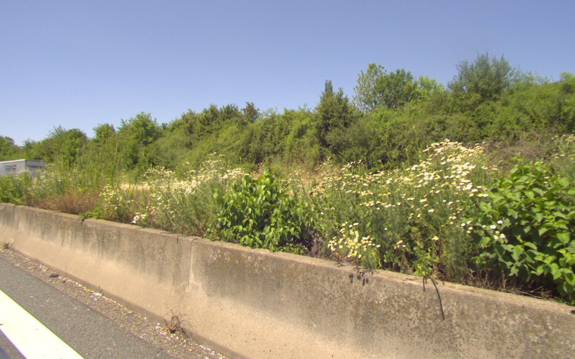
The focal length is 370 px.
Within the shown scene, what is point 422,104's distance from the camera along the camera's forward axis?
34964 mm

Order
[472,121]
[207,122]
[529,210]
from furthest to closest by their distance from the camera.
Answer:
1. [207,122]
2. [472,121]
3. [529,210]

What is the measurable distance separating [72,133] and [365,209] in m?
89.0

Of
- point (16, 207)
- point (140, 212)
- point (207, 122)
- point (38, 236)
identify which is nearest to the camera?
point (140, 212)

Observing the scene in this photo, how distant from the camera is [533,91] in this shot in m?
24.9

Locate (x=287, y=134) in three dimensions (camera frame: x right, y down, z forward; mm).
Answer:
(0, -4405, 36955)

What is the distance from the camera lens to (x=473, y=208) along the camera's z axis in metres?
2.21

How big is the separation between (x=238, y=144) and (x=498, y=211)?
122 ft

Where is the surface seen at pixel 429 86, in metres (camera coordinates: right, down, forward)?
(14.28, -9.05, 36.94)

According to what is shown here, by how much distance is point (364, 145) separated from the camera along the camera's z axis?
89.0ft

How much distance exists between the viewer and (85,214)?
18.0 feet

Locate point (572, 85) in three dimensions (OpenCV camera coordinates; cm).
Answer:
(1861, -602, 2406)

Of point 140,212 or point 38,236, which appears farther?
point 38,236

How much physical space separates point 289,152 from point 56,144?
62.1 m

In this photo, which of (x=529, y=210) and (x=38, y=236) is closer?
(x=529, y=210)

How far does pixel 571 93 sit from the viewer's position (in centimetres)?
2320

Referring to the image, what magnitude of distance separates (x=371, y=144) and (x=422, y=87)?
13640mm

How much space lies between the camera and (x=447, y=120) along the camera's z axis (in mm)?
27165

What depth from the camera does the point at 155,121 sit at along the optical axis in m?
60.7

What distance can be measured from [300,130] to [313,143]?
1.97 metres

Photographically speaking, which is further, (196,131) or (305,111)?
(196,131)

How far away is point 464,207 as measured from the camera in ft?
7.25

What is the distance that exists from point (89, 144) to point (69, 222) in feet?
245
